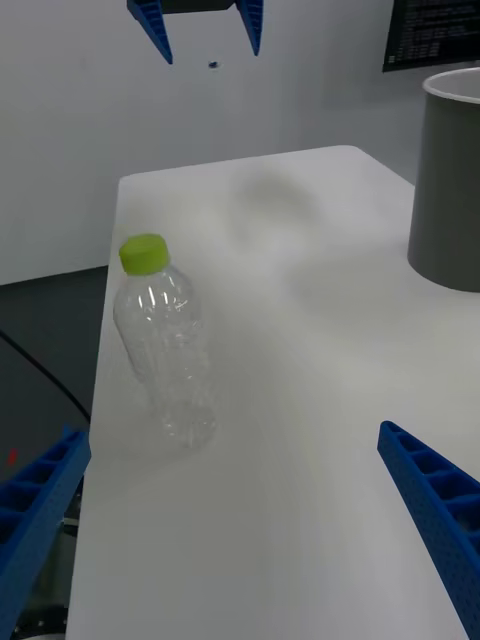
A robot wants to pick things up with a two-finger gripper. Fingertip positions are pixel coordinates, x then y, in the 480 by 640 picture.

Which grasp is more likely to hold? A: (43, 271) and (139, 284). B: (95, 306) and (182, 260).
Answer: B

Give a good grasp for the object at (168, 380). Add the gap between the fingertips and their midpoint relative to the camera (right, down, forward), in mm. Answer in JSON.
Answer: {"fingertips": [[101, 277], [207, 292]], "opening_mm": 80, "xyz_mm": [-57, -27, 271]}

